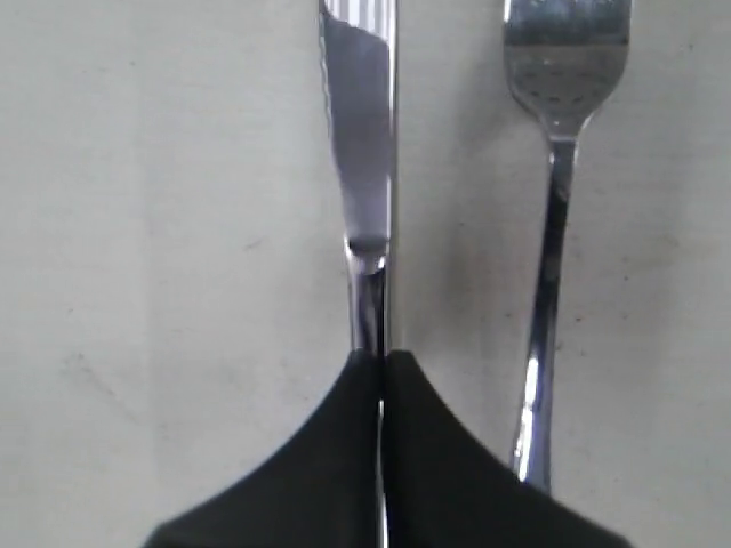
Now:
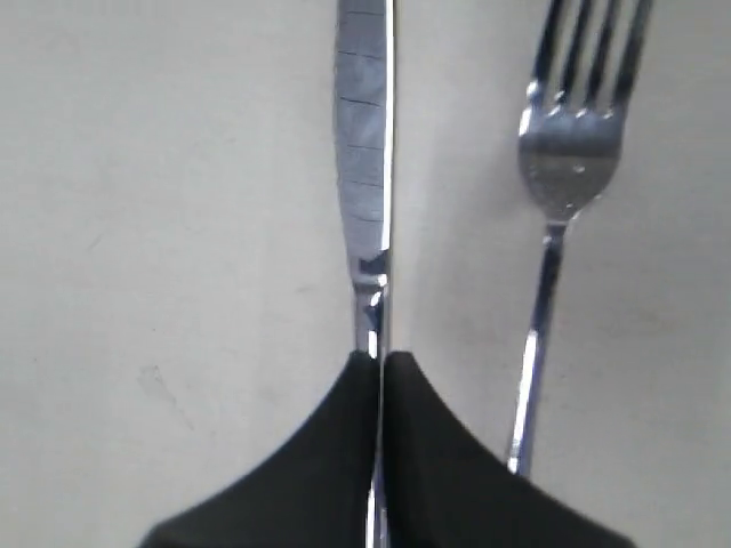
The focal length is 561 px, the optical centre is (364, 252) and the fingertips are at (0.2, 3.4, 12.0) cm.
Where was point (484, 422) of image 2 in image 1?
[489, 386]
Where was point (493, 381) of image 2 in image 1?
[497, 335]
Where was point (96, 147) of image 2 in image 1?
out of view
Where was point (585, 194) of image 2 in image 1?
[591, 99]
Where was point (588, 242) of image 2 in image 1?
[599, 159]
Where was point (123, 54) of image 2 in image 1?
out of view
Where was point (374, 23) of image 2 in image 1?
out of view
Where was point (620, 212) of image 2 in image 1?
[631, 119]
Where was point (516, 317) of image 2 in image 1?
[519, 257]
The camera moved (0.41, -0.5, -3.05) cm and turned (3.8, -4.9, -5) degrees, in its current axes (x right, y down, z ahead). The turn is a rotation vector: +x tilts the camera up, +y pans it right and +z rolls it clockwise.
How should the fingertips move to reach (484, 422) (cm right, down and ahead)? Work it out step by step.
Same point in image 1: (489, 386)
Lens distortion: small
Corrected for the turn = (489, 386) rotated by (-3.8, 4.9, 5) degrees = (529, 443)
Disparity in x = 529 - 484 = 45 px
Pixels from centre = 529 - 364 = 165 px
Depth = (focal length × move right - pixels from centre × move ahead) / disparity = (561 × 0.41 - 165 × (-3.05)) / 45 = (230.01 - (-503.25)) / 45 = 733.26 / 45 = 16.3 cm
Right of the camera = (x - centre x) × depth / focal length = (484 - 364) × 16.3 / 561 = 3.5 cm
Down from the camera = (y - centre y) × depth / focal length = (422 - 252) × 16.3 / 561 = 4.9 cm
From the fingertips = (right, down, depth) - fingertips = (3.5, 4.9, 16.3) - (0.2, 3.4, 12.0) = (3.3, 1.5, 4.3) cm
Between the fingers? no
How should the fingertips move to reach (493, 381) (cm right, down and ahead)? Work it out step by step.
Same point in image 1: (497, 335)
Lens distortion: small
Corrected for the turn = (497, 335) rotated by (-3.8, 4.9, 5) degrees = (541, 390)
Disparity in x = 541 - 493 = 48 px
Pixels from centre = 541 - 364 = 177 px
Depth = (focal length × move right - pixels from centre × move ahead) / disparity = (561 × 0.41 - 177 × (-3.05)) / 48 = (230.01 - (-539.85)) / 48 = 769.86 / 48 = 16.0 cm
Right of the camera = (x - centre x) × depth / focal length = (493 - 364) × 16.0 / 561 = 3.7 cm
Down from the camera = (y - centre y) × depth / focal length = (381 - 252) × 16.0 / 561 = 3.7 cm
From the fingertips = (right, down, depth) - fingertips = (3.7, 3.7, 16.0) - (0.2, 3.4, 12.0) = (3.5, 0.3, 4.0) cm
Between the fingers? no
